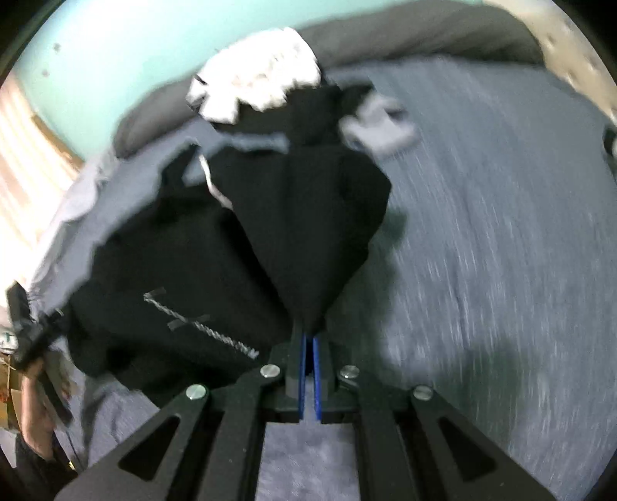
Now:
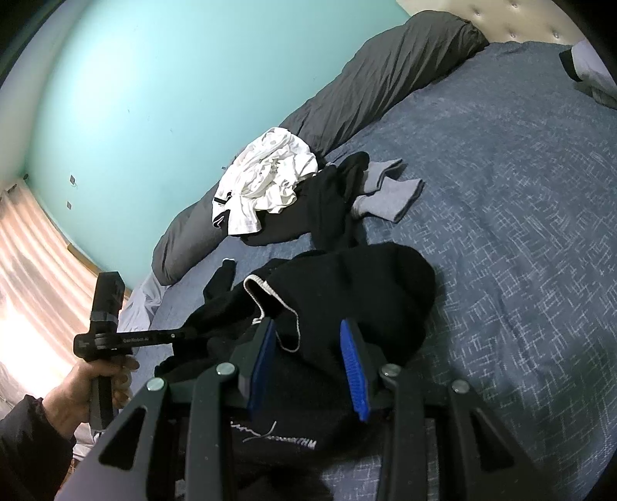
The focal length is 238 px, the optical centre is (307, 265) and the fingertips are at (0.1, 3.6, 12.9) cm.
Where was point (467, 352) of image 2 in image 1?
[411, 303]
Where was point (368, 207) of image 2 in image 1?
[355, 132]
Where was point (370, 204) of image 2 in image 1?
[359, 129]
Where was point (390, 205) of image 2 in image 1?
[378, 139]
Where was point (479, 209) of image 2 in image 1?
[464, 185]
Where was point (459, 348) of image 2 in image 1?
[405, 295]
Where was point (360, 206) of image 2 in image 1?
[347, 126]
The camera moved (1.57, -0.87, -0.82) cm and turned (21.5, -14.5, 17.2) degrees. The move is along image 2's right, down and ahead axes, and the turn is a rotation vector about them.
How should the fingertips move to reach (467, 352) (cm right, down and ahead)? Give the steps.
Match in image 1: (411, 303)
Lens distortion: too large to triangulate
Estimated depth ≈ 13.3 cm
Right of the camera ≈ 11.3 cm
Down from the camera ≈ 6.2 cm
Offset = (right, down, depth) − fingertips = (11.3, 6.2, 13.3) − (0.1, 3.6, 12.9) = (11.2, 2.6, 0.4) cm
Between the fingers? no
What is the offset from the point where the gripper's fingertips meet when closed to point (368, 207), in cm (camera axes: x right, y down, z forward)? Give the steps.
Match in image 1: (355, 132)
Lens distortion: too large to triangulate
Estimated depth ≈ 31.4 cm
Right of the camera ≈ 8.3 cm
Down from the camera ≈ -8.0 cm
Offset = (right, down, depth) − fingertips = (8.3, -8.0, 31.4) − (0.1, 3.6, 12.9) = (8.2, -11.6, 18.5) cm
Between the fingers? no
